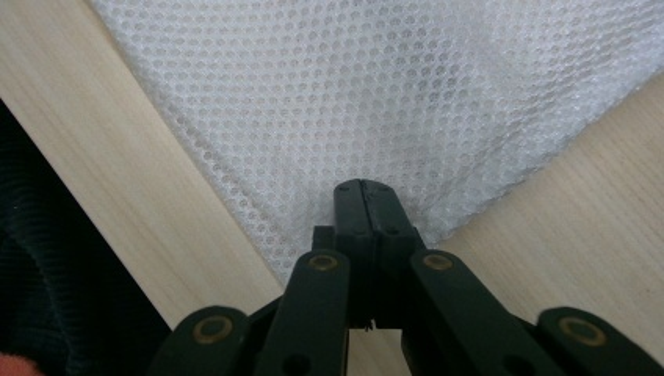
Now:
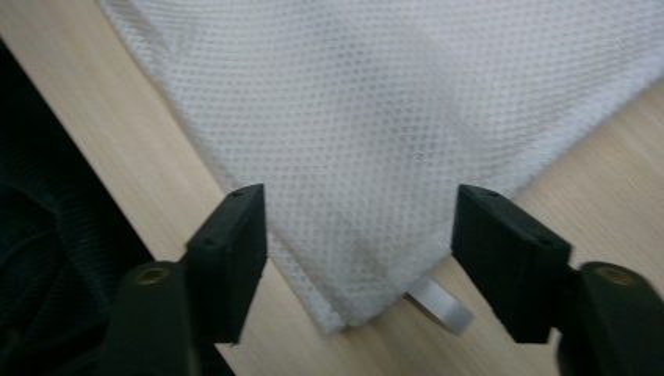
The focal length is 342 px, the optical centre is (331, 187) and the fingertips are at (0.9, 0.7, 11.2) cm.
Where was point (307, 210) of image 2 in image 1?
[284, 166]
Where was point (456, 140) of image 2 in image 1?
[484, 74]
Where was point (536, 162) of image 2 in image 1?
[594, 102]
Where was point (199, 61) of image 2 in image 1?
out of view
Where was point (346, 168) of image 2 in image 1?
[337, 112]
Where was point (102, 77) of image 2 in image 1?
out of view
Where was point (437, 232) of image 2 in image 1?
[450, 197]
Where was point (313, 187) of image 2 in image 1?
[294, 136]
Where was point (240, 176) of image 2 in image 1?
[197, 121]
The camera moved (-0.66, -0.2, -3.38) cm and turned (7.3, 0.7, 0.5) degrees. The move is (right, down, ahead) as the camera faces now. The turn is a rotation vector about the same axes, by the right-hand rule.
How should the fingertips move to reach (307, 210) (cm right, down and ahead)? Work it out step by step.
Same point in image 1: (284, 166)
Lens distortion: small
Corrected for the turn = (284, 166) rotated by (-7.3, -0.7, -0.5) degrees = (280, 210)
Disparity in x = 280 − 307 = -27 px
Pixels from centre = 280 − 331 = -51 px
Depth = (focal length × move right − pixels from centre × move ahead) ÷ disparity = (342 × (-0.66) − (-51) × (-3.38)) ÷ (-27) = (-225.72 − 172.38) ÷ (-27) = -398.1 ÷ (-27) = 14.7 cm
Right of the camera = (x − centre x) × depth ÷ focal length = (307 − 331) × 14.7 ÷ 342 = -1.0 cm
Down from the camera = (y − centre y) × depth ÷ focal length = (210 − 187) × 14.7 ÷ 342 = 1.0 cm
From the fingertips = (right, down, depth) − fingertips = (-1.0, 1.0, 14.7) − (0.9, 0.7, 11.2) = (-1.9, 0.3, 3.5) cm
Between the fingers? no
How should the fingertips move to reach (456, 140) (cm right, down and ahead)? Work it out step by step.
Same point in image 1: (484, 74)
Lens distortion: small
Corrected for the turn = (484, 74) rotated by (-7.3, -0.7, -0.5) degrees = (473, 120)
Disparity in y = 120 − 140 = -20 px
Pixels from centre = 120 − 187 = -67 px
Depth = (focal length × move down − pixels from centre × move ahead) ÷ disparity = (342 × (-0.2) − (-67) × (-3.38)) ÷ (-20) = (-68.4 − 226.46) ÷ (-20) = -294.86 ÷ (-20) = 14.7 cm
Right of the camera = (x − centre x) × depth ÷ focal length = (456 − 331) × 14.7 ÷ 342 = 5.4 cm
Down from the camera = (y − centre y) × depth ÷ focal length = (140 − 187) × 14.7 ÷ 342 = -2.0 cm
From the fingertips = (right, down, depth) − fingertips = (5.4, -2.0, 14.7) − (0.9, 0.7, 11.2) = (4.5, -2.7, 3.5) cm
Between the fingers? no
